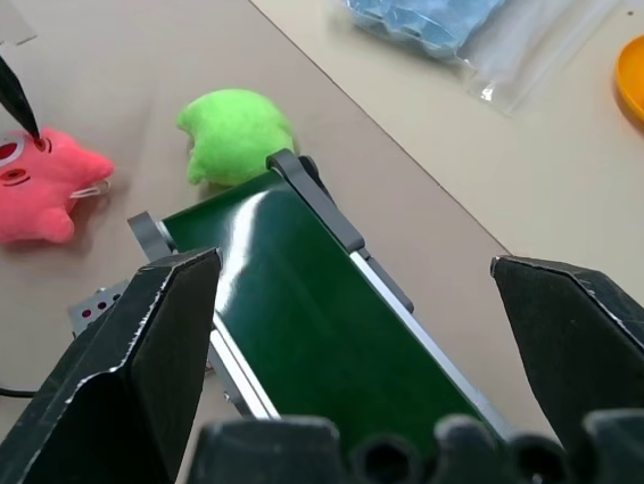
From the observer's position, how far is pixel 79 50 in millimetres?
456

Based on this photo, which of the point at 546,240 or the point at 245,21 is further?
the point at 245,21

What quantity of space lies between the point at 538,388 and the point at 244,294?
0.569ft

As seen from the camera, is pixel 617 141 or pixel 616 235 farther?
pixel 617 141

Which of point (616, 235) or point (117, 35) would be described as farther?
point (117, 35)

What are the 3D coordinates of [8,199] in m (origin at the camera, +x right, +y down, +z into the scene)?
(-0.209, -0.028, 0.301)

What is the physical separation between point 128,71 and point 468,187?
13.43 inches

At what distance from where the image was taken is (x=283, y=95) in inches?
16.88

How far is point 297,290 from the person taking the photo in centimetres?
24.0

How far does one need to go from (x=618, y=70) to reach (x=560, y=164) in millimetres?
146

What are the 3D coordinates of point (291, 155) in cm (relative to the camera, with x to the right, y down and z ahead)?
(-2.0, -5.6, 29.3)

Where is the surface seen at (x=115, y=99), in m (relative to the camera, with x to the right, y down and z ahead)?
(-0.192, -0.132, 0.418)

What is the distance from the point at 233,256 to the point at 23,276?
17.8 centimetres

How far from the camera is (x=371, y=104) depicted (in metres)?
0.426

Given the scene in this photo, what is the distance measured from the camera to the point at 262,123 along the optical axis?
34.1 cm

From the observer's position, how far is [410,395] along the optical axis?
0.211m

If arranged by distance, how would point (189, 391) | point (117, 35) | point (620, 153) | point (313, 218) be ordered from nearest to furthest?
point (189, 391)
point (313, 218)
point (620, 153)
point (117, 35)

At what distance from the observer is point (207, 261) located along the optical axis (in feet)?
0.307

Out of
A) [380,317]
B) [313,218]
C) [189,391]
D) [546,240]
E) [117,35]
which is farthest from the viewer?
[117,35]

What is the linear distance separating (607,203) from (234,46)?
15.04 inches

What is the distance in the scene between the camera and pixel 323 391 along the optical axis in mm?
211

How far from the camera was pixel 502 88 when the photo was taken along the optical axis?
439 millimetres

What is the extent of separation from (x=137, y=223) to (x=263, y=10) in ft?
1.140
